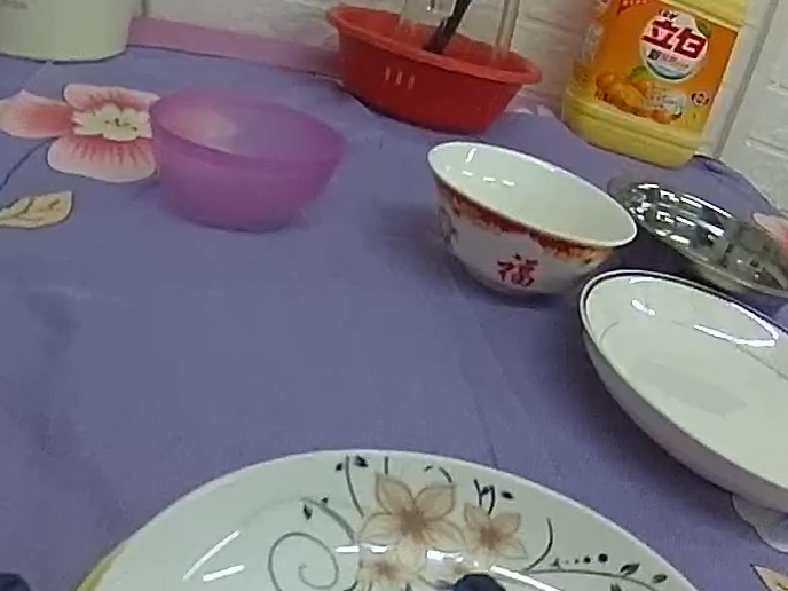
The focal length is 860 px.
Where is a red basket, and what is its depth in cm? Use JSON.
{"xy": [456, 93], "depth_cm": 60.5}
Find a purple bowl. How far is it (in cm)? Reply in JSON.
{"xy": [239, 165], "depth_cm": 37.4}
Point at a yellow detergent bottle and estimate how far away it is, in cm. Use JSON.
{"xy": [653, 56], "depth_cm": 67.7}
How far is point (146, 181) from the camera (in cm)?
43.3
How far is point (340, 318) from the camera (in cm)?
35.6
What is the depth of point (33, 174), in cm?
41.2
